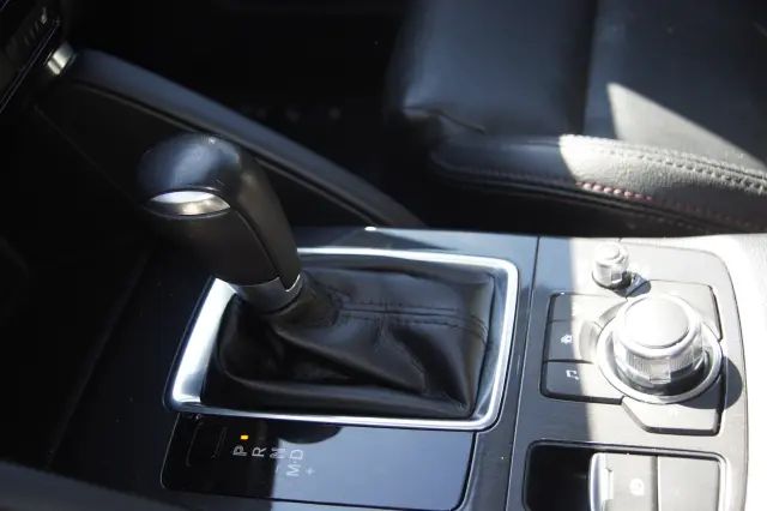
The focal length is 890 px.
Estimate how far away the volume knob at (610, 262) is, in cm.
49.4
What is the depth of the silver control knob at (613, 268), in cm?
49.4
